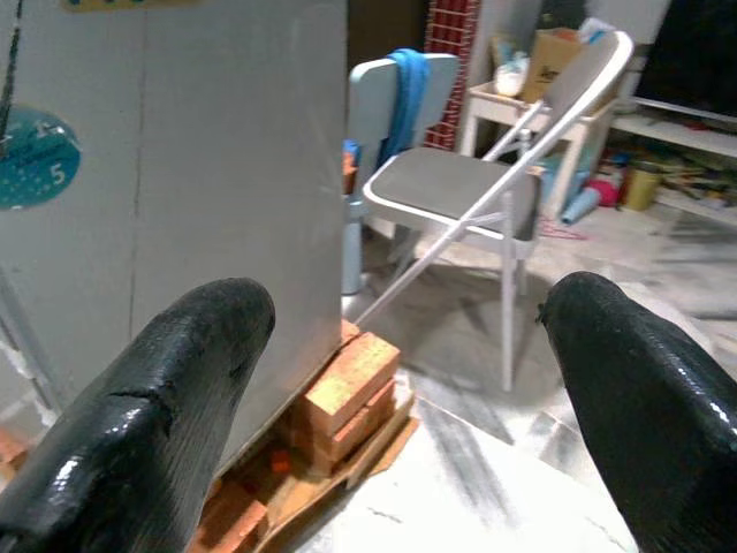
What's the z-distance of the grey folding chair located at <460, 189> from the camera? In inches, please.
=> 39.6
Estimate depth: the blue cloth located at <404, 88>. In inches, please.
=> 41.2
the spot at <134, 287> further than 40 inches from cam
Yes or no?
=> no
distance from camera to the spot at <435, 472>? In inches, please.
=> 35.4
depth from camera for the spot at <624, 410>
In inches, please.
=> 2.9
Is the spot at <531, 471> nearer to the camera than the spot at <124, 72>, or the other way round?
=> spot at <124, 72>
